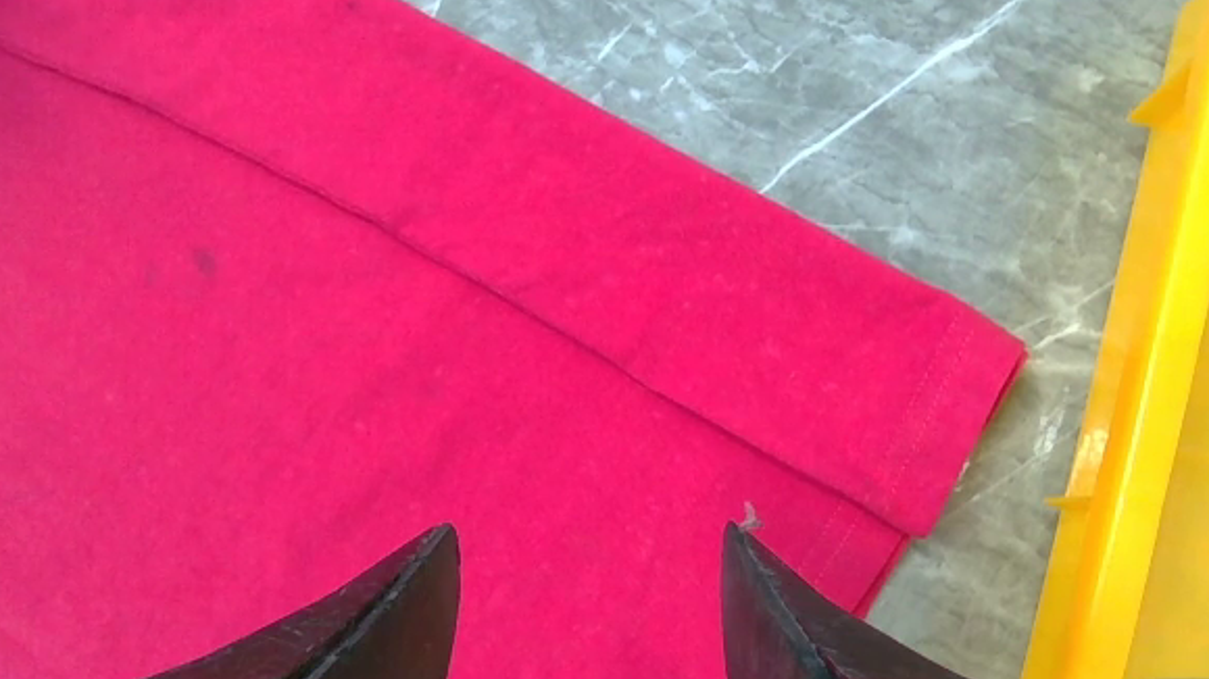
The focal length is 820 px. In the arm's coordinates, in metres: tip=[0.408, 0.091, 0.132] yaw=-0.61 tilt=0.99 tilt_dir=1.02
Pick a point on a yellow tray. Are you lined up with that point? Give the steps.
Yellow tray: pixel (1162, 430)
Going straight down, the gripper lands at: (634, 545)
Error right in the picture ≈ 0.133 m
Error up in the picture ≈ 0.028 m
Picture right, in the arm's axes = (cos(yaw), sin(yaw)) = (cos(-0.61), sin(-0.61)) = (0.820, -0.573)
Picture up, in the arm's axes = (-sin(yaw), cos(yaw)) = (0.573, 0.820)
Move = error right × picture right + error up × picture up = 0.133 × (0.820, -0.573) + 0.028 × (0.573, 0.820) = (0.125, -0.053) m
New position = tip + move = (0.408, 0.091) + (0.125, -0.053) = (0.533, 0.038) m
Distance to move = √(0.125² + (-0.053)²) = 0.136 m
Lined up (within 0.02 m)? 0.136 ≥ 0.02, so no
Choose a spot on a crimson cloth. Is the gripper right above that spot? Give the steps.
Crimson cloth: pixel (303, 286)
Going straight down, the gripper lands at: (634, 545)
Error right in the picture ≈ -0.116 m
Error up in the picture ≈ 0.089 m
Picture right, in the arm's axes = (cos(yaw), sin(yaw)) = (cos(-0.61), sin(-0.61)) = (0.820, -0.573)
Picture up, in the arm's axes = (-sin(yaw), cos(yaw)) = (0.573, 0.820)
Move = error right × picture right + error up × picture up = -0.116 × (0.820, -0.573) + 0.089 × (0.573, 0.820) = (-0.044, 0.139) m
New position = tip + move = (0.408, 0.091) + (-0.044, 0.139) = (0.364, 0.230) m
Distance to move = √((-0.044)² + 0.139²) = 0.146 m
Lined up (within 0.02 m)? 0.146 ≥ 0.02, so no
